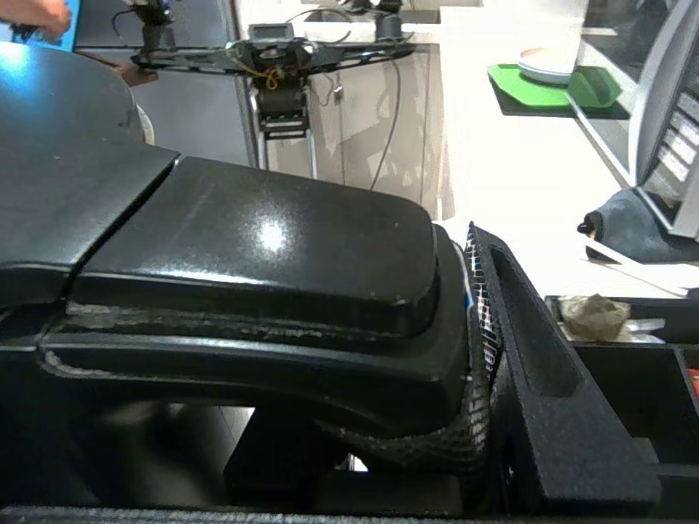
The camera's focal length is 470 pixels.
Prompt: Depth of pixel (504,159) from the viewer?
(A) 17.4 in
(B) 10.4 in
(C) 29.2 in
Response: C

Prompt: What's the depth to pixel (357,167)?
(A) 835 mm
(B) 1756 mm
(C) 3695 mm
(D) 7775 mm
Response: B

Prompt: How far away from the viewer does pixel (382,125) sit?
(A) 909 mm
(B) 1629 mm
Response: B

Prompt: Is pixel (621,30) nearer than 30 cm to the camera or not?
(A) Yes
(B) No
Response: B

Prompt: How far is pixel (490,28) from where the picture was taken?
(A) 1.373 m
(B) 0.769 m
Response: A

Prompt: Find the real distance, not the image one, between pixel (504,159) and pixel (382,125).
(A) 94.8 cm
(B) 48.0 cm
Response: A

